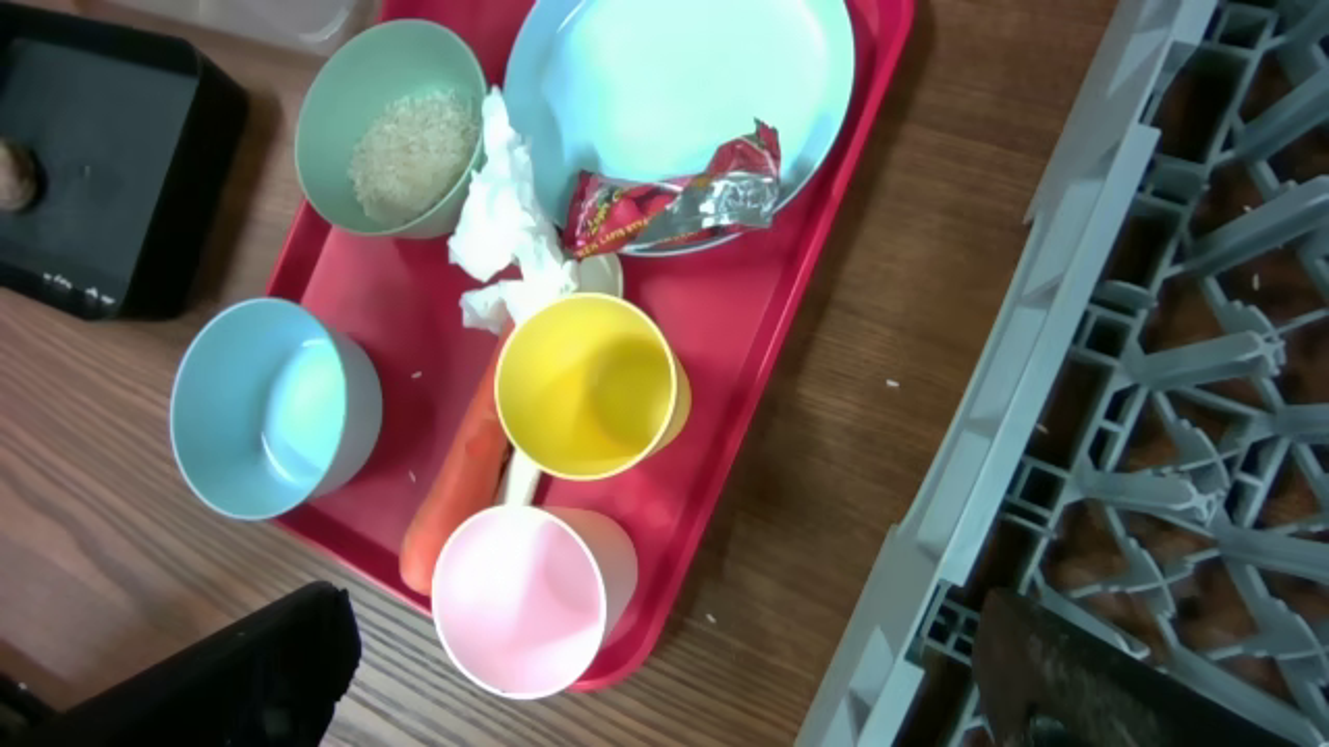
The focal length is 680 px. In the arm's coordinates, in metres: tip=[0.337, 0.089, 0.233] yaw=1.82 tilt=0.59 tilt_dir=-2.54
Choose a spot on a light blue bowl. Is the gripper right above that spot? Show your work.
Light blue bowl: at (275, 397)
Spot straight below the gripper: (769, 501)
Error right in the picture ≈ -0.299 m
Error up in the picture ≈ 0.055 m
Picture right, in the arm's axes = (cos(yaw), sin(yaw)) = (cos(1.82), sin(1.82)) = (-0.247, 0.969)
Picture up, in the arm's axes = (-sin(yaw), cos(yaw)) = (-0.969, -0.247)
Move = error right × picture right + error up × picture up = -0.299 × (-0.247, 0.969) + 0.055 × (-0.969, -0.247) = (0.021, -0.303) m
New position = tip + move = (0.337, 0.089) + (0.021, -0.303) = (0.358, -0.214) m
Distance to move = √(0.021² + (-0.303)²) = 0.304 m
Lined up (within 0.02 m)? 0.304 ≥ 0.02, so no
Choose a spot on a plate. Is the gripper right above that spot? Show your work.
Plate: at (644, 81)
Spot straight below the gripper: (769, 501)
Error right in the picture ≈ -0.065 m
Error up in the picture ≈ 0.225 m
Picture right, in the arm's axes = (cos(yaw), sin(yaw)) = (cos(1.82), sin(1.82)) = (-0.247, 0.969)
Picture up, in the arm's axes = (-sin(yaw), cos(yaw)) = (-0.969, -0.247)
Move = error right × picture right + error up × picture up = -0.065 × (-0.247, 0.969) + 0.225 × (-0.969, -0.247) = (-0.202, -0.119) m
New position = tip + move = (0.337, 0.089) + (-0.202, -0.119) = (0.135, -0.030) m
Distance to move = √((-0.202)² + (-0.119)²) = 0.234 m
Lined up (within 0.02 m)? 0.234 ≥ 0.02, so no
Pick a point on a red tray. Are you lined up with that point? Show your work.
Red tray: at (381, 287)
Spot straight below the gripper: (769, 501)
Error right in the picture ≈ -0.228 m
Error up in the picture ≈ 0.121 m
Picture right, in the arm's axes = (cos(yaw), sin(yaw)) = (cos(1.82), sin(1.82)) = (-0.247, 0.969)
Picture up, in the arm's axes = (-sin(yaw), cos(yaw)) = (-0.969, -0.247)
Move = error right × picture right + error up × picture up = -0.228 × (-0.247, 0.969) + 0.121 × (-0.969, -0.247) = (-0.061, -0.251) m
New position = tip + move = (0.337, 0.089) + (-0.061, -0.251) = (0.276, -0.162) m
Distance to move = √((-0.061)² + (-0.251)²) = 0.258 m
Lined up (within 0.02 m)? 0.258 ≥ 0.02, so no
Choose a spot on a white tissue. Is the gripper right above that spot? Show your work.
White tissue: at (505, 235)
Spot straight below the gripper: (769, 501)
Error right in the picture ≈ -0.119 m
Error up in the picture ≈ 0.125 m
Picture right, in the arm's axes = (cos(yaw), sin(yaw)) = (cos(1.82), sin(1.82)) = (-0.247, 0.969)
Picture up, in the arm's axes = (-sin(yaw), cos(yaw)) = (-0.969, -0.247)
Move = error right × picture right + error up × picture up = -0.119 × (-0.247, 0.969) + 0.125 × (-0.969, -0.247) = (-0.092, -0.146) m
New position = tip + move = (0.337, 0.089) + (-0.092, -0.146) = (0.245, -0.057) m
Distance to move = √((-0.092)² + (-0.146)²) = 0.173 m
Lined up (within 0.02 m)? 0.173 ≥ 0.02, so no
